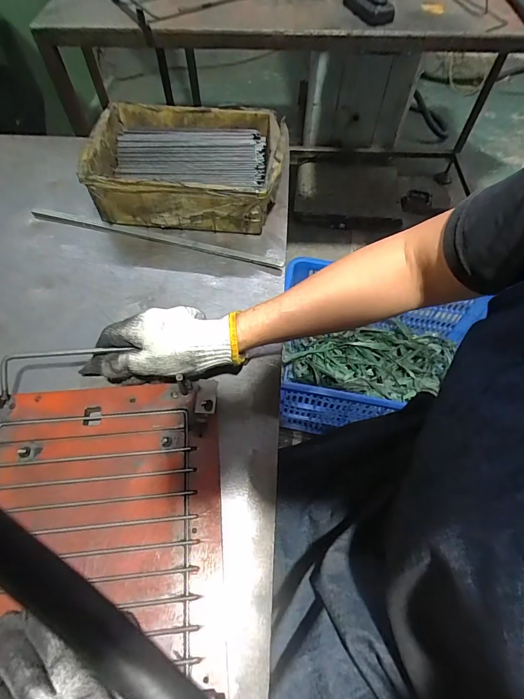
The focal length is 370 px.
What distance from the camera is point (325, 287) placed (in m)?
0.359

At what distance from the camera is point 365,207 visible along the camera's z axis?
146.8 cm

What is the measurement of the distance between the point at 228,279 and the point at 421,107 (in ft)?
6.531

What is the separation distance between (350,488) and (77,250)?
46.5 centimetres

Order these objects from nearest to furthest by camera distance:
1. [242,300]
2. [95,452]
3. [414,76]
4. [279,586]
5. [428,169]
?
[95,452] < [242,300] < [279,586] < [414,76] < [428,169]

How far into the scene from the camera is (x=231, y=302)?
458 mm

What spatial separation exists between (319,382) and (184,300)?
28.97 inches

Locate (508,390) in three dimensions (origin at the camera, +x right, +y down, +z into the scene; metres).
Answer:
(0.153, 0.026, 0.229)

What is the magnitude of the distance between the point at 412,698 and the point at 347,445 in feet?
0.785

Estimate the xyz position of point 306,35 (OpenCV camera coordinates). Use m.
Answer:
(0.074, -0.518, 0.610)

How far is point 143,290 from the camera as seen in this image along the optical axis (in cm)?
46.2

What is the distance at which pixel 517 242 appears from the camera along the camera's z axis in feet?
0.840

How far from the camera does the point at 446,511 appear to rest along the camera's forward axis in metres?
0.249

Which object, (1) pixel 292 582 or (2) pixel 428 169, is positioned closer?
(1) pixel 292 582

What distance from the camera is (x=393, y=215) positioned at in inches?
57.18

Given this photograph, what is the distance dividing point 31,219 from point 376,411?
2.507ft

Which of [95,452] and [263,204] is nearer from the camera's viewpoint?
[95,452]

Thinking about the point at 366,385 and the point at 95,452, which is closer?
the point at 95,452

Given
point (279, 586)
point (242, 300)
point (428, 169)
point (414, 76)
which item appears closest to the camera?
point (242, 300)

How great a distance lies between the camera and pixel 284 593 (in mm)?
502

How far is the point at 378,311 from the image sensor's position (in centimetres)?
36.8

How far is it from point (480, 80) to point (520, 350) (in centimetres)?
228.0

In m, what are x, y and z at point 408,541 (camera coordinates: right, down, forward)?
(0.114, 0.149, 0.287)
